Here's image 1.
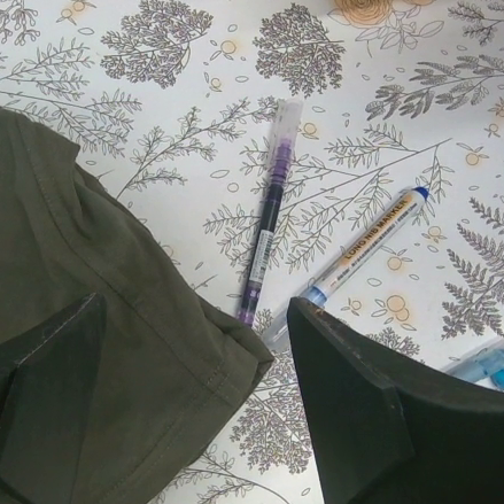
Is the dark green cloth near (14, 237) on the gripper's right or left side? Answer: left
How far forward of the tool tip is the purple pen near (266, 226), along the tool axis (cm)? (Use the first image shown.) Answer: 9.4
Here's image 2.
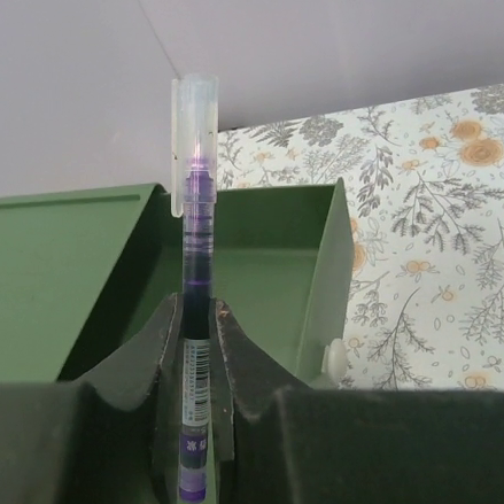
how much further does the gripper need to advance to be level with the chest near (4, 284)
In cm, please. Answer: 8.9
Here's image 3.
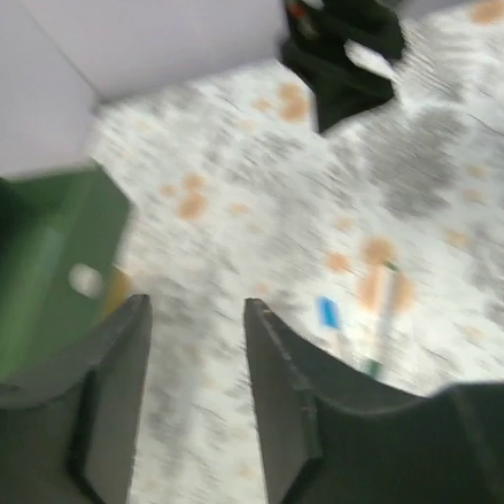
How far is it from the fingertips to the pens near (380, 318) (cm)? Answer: 28.6
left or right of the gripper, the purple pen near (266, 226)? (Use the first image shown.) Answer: right
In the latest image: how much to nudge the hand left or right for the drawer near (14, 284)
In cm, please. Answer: 15.9 left
